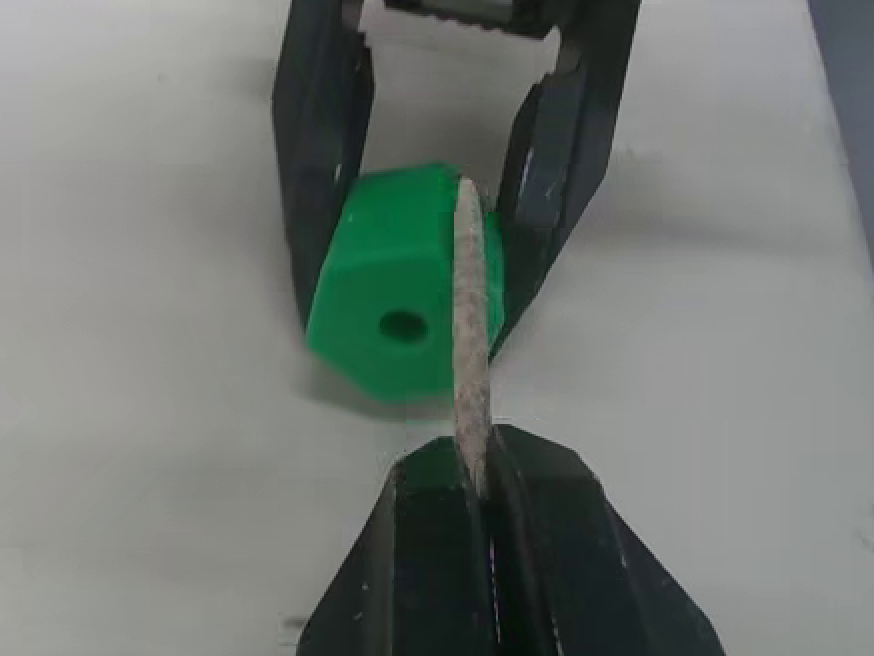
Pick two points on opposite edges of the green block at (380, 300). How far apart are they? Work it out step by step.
Actual size ~ 3.9 cm
Endpoints: (377, 396), (386, 173)
Size in pixels = sqrt((386 - 377)**2 + (396 - 173)**2) = 223 px
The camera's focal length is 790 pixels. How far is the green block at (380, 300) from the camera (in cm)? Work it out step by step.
Depth = focal length * actual size / size in pixels = 790 * 3.9 / 223 = 13.8 cm
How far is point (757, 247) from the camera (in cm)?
17.1
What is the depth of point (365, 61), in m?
0.15
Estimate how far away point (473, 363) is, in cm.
10.4
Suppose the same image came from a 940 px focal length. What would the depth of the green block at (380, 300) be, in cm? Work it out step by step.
Depth = focal length * actual size / size in pixels = 940 * 3.9 / 223 = 16.4 cm
